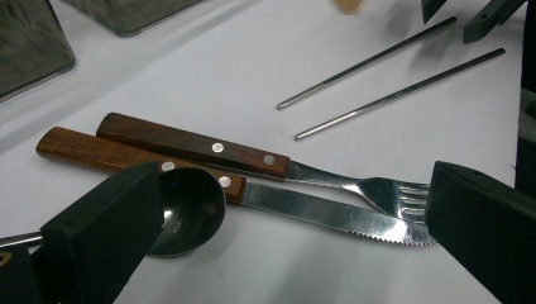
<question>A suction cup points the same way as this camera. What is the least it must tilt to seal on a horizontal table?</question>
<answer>about 36 degrees</answer>
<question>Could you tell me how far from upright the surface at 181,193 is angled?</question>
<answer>about 63 degrees</answer>
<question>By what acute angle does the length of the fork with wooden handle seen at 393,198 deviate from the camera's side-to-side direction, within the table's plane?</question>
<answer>about 8 degrees</answer>
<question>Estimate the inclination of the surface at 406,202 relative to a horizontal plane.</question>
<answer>about 3 degrees</answer>
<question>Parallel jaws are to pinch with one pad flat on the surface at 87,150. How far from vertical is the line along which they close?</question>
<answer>about 9 degrees</answer>
